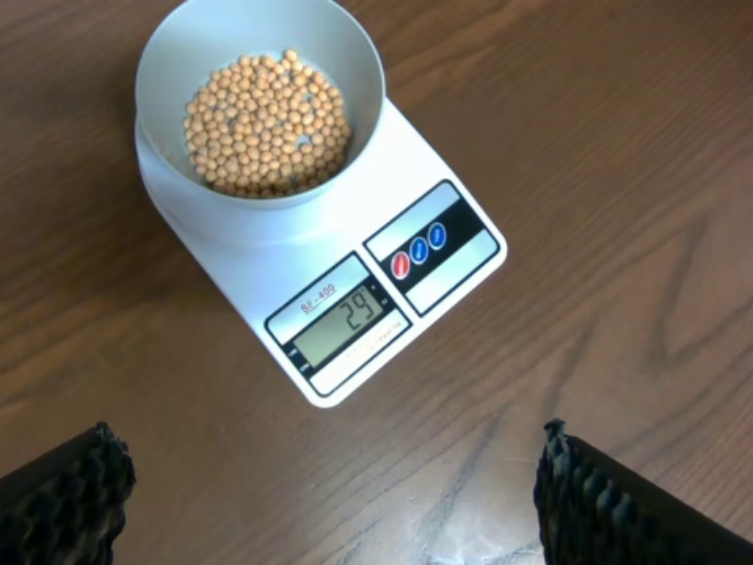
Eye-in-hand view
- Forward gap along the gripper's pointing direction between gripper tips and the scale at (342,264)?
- It's 0.199 m.
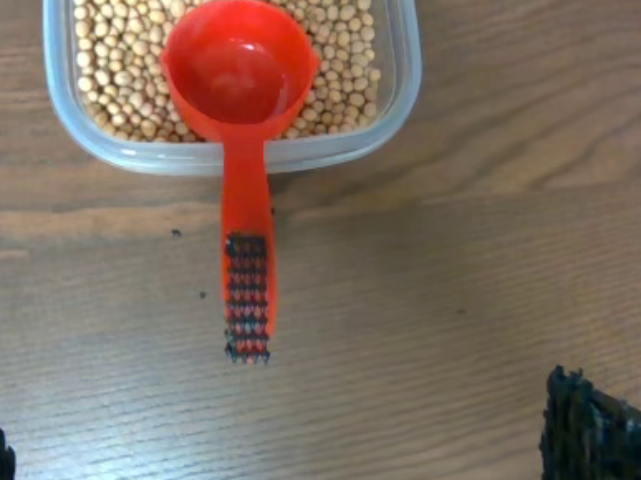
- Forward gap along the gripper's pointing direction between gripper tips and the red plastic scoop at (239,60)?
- It's 0.181 m.
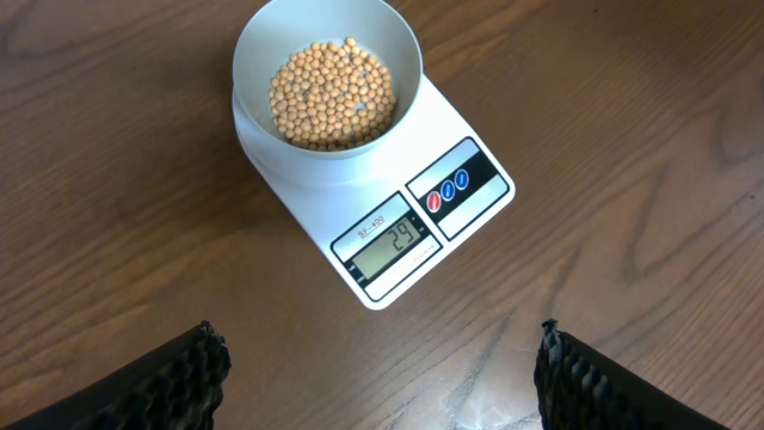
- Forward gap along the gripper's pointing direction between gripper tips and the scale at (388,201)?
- It's 0.199 m.
